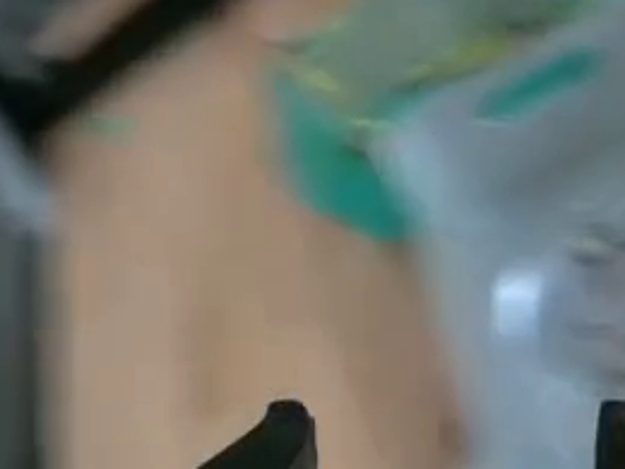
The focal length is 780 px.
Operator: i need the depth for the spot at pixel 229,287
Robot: 19.1 in
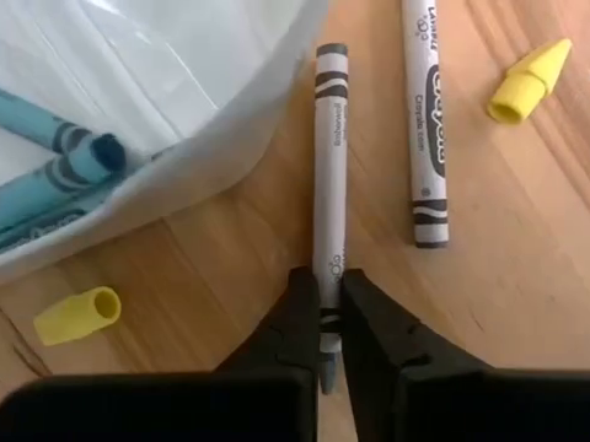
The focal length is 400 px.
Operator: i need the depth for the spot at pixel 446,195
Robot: 3.9 in
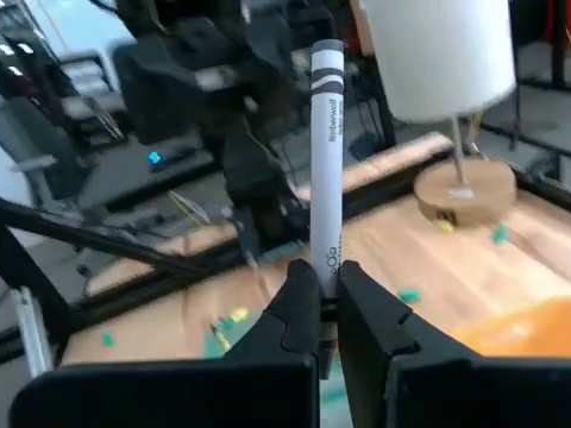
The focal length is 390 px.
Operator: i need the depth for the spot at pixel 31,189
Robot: 93.9 in
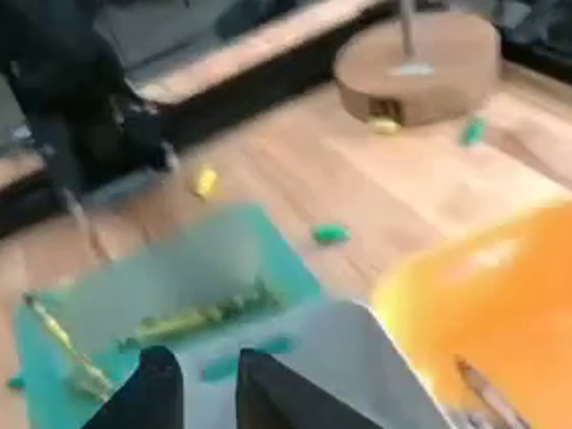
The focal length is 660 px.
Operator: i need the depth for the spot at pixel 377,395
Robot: 14.9 in
